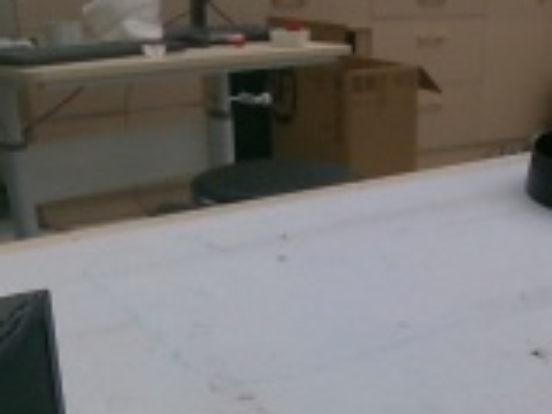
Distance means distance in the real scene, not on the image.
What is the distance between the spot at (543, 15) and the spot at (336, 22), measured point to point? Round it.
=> Around 105 cm, point to point.
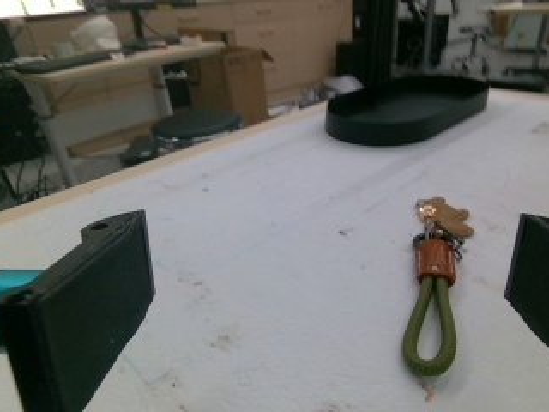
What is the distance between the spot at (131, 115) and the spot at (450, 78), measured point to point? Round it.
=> Around 173 cm, point to point.
